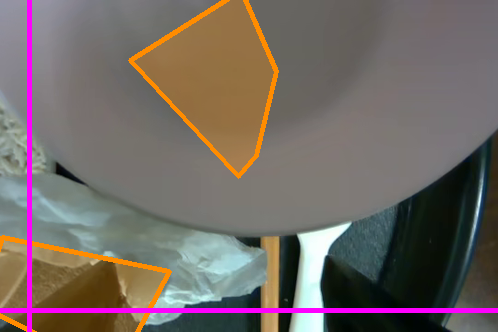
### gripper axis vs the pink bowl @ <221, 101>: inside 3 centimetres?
No.

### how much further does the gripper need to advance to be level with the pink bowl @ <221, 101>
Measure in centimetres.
3.7

